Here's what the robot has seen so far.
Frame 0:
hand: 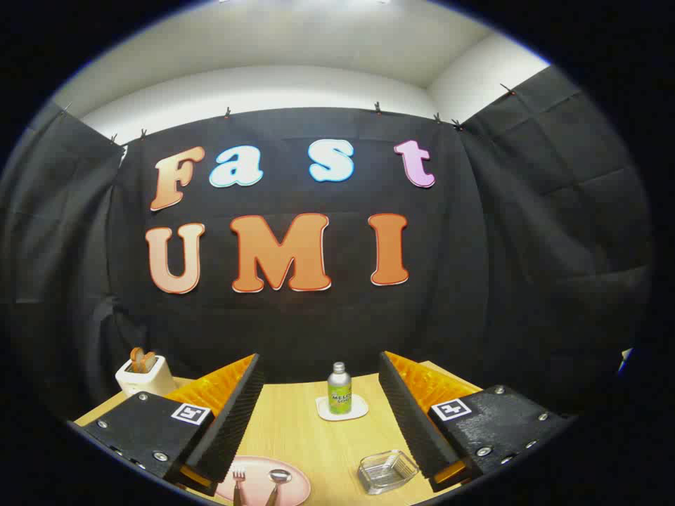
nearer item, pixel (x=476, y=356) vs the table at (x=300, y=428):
table at (x=300, y=428)
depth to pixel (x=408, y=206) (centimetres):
86.3
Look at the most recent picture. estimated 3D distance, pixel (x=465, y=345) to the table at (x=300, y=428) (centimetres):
80.4
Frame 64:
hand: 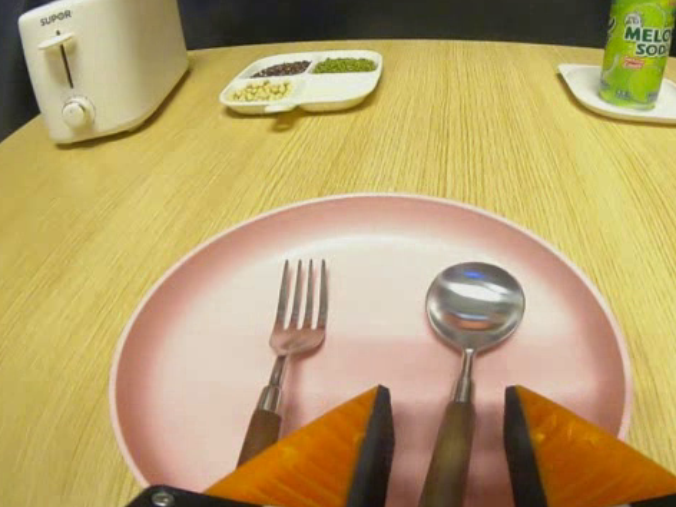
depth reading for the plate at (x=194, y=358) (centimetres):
20.1
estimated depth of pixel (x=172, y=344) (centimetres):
20.2
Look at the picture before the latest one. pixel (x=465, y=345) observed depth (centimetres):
84.3
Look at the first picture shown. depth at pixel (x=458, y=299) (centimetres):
85.0
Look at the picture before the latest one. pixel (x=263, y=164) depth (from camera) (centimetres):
78.4
